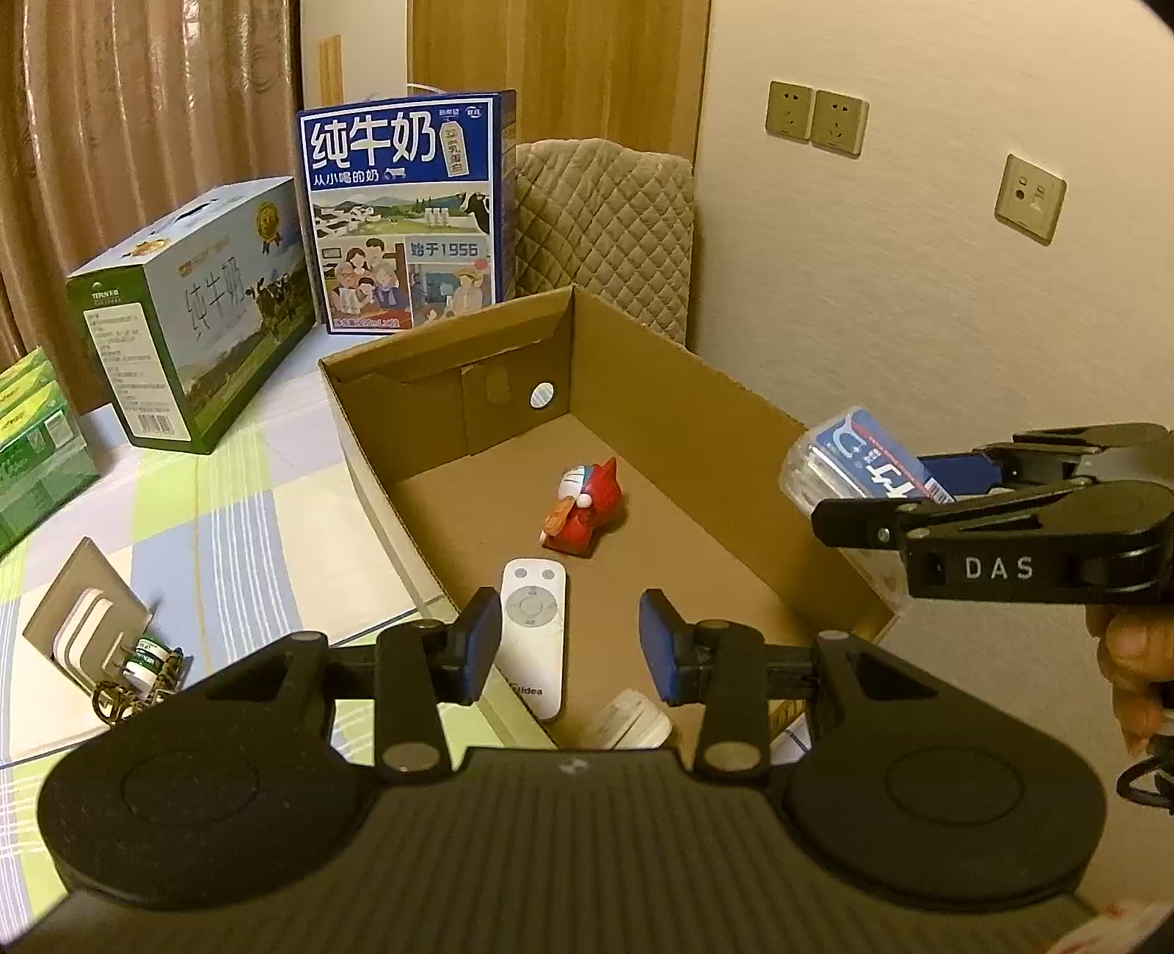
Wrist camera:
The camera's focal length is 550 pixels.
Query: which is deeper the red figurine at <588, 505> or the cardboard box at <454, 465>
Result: cardboard box
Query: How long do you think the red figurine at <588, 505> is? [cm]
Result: 6.6
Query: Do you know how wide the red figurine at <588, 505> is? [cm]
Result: 4.6
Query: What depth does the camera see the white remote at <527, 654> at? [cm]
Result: 30.7
